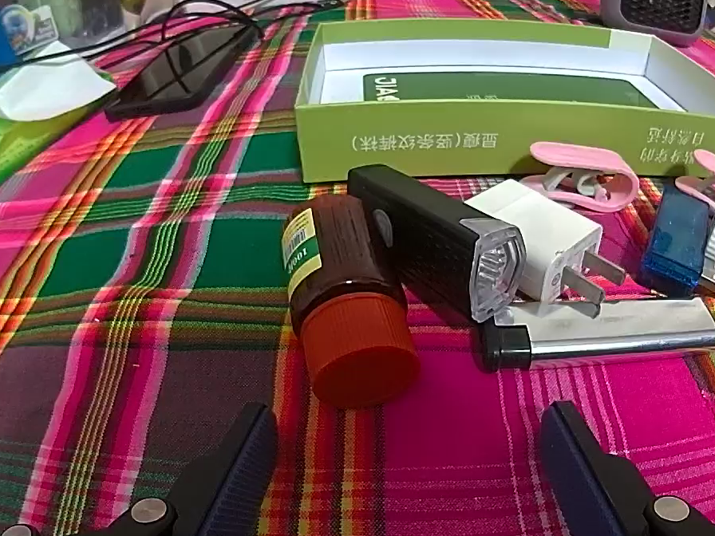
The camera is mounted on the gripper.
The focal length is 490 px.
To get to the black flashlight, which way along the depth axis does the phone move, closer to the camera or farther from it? closer
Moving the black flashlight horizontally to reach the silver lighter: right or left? right
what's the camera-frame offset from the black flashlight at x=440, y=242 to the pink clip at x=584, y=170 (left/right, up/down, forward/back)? right by 6.1 cm; up by 3.4 cm; forward by 5.2 cm
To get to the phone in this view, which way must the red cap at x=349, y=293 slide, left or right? left
